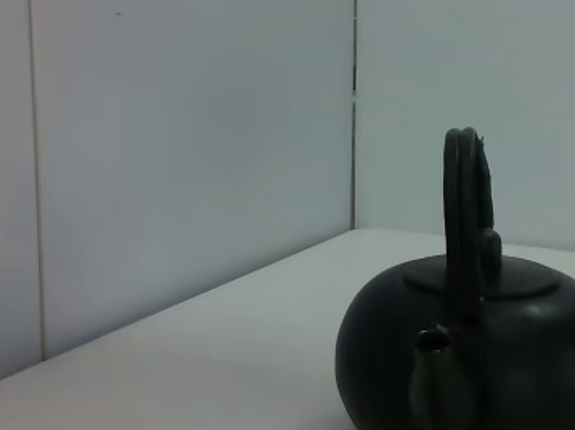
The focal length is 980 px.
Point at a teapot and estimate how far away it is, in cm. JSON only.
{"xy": [481, 384], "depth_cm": 41.0}
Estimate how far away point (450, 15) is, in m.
0.886
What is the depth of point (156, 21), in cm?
68.3
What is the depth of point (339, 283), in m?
0.777
